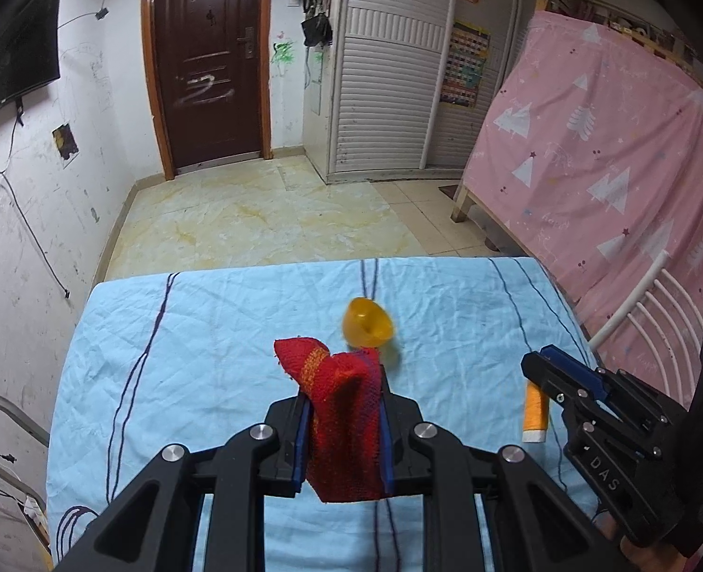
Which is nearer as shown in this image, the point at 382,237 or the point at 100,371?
the point at 100,371

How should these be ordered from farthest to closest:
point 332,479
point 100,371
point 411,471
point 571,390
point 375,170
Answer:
point 375,170, point 100,371, point 571,390, point 332,479, point 411,471

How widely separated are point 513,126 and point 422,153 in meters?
0.875

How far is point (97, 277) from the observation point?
43.77 inches

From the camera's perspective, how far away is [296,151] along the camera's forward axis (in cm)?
221.9

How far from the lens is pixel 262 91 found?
1736 millimetres

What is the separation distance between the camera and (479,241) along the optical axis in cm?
166.4

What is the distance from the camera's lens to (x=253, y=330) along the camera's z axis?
0.238 m

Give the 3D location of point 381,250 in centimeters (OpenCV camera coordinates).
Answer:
(15.3, -18.1, 149.4)

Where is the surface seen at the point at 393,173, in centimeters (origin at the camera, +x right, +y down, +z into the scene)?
(30.8, -82.3, 200.6)

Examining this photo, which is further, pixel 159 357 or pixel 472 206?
pixel 472 206

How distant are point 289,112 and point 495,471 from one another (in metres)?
2.433

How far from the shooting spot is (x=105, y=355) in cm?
19.4

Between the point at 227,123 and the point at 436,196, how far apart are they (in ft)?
5.519

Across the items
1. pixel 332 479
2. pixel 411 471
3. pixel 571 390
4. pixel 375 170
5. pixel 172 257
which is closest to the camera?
pixel 411 471

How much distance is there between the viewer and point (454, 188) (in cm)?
209.5

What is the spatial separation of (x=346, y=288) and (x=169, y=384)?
184 millimetres

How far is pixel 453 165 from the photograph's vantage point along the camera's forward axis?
7.157 feet

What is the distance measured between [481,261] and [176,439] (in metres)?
0.355

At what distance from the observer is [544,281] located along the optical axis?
1.070 feet

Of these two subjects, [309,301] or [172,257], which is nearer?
[309,301]

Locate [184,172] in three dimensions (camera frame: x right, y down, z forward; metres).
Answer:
(-1.344, -0.953, 1.963)

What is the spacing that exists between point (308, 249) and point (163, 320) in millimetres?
1234
